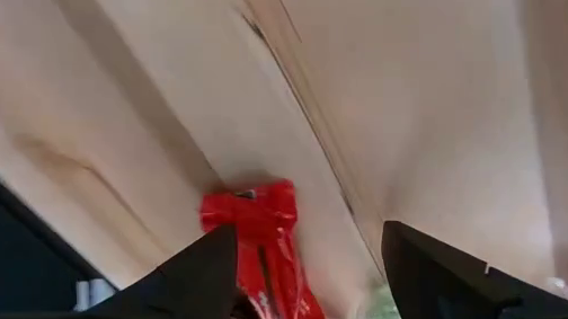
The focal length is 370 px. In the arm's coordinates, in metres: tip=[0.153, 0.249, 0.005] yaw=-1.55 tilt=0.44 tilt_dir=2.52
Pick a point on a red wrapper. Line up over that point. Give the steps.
Red wrapper: at (269, 251)
Where the gripper would land: (323, 212)
Offset right in the picture ≈ -0.014 m
Offset up in the picture ≈ -0.010 m
Picture right, in the arm's axes = (cos(yaw), sin(yaw)) = (cos(-1.55), sin(-1.55)) = (0.021, -1.000)
Picture up, in the arm's axes = (-sin(yaw), cos(yaw)) = (1.000, 0.021)
Move = offset right · picture right + offset up · picture up = -0.014 · (0.021, -1.000) + (-0.010) · (1.000, 0.021) = (-0.010, 0.014) m
Target = tip + move = (0.153, 0.249) + (-0.010, 0.014) = (0.143, 0.263) m
Distance to move = √((-0.010)² + 0.014²) = 0.017 m
Lined up before moving (within 0.02 m)? 0.017 < 0.02, so yes
